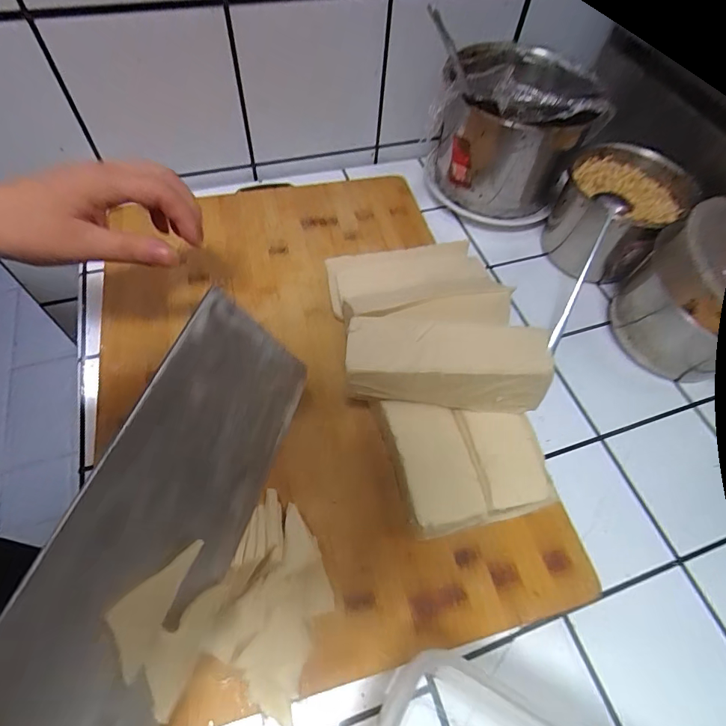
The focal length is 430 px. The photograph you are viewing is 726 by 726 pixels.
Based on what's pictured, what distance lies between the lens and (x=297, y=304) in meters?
0.385

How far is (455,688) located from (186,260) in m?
0.393

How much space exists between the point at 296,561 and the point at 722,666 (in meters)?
0.288

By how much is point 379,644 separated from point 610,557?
0.182 m

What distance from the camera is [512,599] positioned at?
0.906ft

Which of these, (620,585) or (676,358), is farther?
(676,358)

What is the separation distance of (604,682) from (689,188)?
0.428 meters

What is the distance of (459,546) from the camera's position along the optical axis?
28.8 centimetres

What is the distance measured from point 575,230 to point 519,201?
0.068 meters

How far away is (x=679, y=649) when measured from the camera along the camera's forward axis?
0.939ft

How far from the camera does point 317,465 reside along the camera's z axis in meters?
0.313

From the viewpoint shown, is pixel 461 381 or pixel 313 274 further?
pixel 313 274

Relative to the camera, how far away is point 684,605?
0.299 meters

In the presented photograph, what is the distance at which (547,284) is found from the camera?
46.0cm

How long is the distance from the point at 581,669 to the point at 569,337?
0.287m

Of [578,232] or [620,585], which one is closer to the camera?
[620,585]

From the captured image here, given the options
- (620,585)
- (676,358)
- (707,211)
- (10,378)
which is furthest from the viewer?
(10,378)

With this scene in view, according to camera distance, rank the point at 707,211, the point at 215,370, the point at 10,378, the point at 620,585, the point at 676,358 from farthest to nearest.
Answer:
the point at 10,378, the point at 676,358, the point at 707,211, the point at 620,585, the point at 215,370

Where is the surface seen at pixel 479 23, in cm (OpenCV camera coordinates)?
(13.8, -40.3, 51.1)

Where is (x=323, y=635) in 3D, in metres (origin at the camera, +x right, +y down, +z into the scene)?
(-0.023, 0.162, 0.257)

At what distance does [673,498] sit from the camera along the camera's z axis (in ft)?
1.111

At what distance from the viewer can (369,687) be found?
10.33 inches

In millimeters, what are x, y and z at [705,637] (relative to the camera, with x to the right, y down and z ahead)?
(231, 185, 291)
